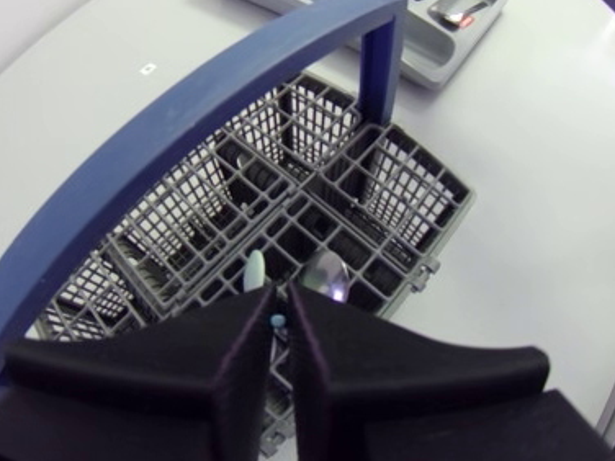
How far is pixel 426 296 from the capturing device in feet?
0.936

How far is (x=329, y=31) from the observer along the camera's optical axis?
9.9cm

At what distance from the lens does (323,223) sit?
18.9 cm

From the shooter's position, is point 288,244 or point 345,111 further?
point 345,111

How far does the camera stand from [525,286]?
28.6cm

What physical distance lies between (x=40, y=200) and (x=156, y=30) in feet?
0.876

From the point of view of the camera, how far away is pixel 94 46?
0.401 m

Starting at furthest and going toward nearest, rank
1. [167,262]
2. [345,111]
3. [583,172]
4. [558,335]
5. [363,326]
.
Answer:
[583,172] > [558,335] > [345,111] > [167,262] > [363,326]

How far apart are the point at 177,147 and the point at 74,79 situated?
1.425 ft

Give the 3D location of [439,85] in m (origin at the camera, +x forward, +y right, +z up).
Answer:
(0.333, 0.134, 0.141)

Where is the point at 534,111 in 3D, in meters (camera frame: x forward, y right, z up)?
(0.357, 0.266, 0.130)

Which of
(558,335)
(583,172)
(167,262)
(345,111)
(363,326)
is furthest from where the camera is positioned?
(583,172)

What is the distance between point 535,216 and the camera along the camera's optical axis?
0.310 m

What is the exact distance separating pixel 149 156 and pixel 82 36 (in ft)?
1.682

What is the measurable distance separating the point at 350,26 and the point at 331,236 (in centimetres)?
9.7

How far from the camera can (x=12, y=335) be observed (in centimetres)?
7.1

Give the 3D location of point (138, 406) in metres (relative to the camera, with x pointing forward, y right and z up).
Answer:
(0.037, -0.019, -0.021)

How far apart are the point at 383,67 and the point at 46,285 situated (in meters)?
0.157

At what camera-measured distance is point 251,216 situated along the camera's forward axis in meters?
0.182

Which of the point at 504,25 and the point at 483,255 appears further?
the point at 504,25

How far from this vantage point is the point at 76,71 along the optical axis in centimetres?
38.4

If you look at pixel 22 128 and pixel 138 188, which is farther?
pixel 22 128
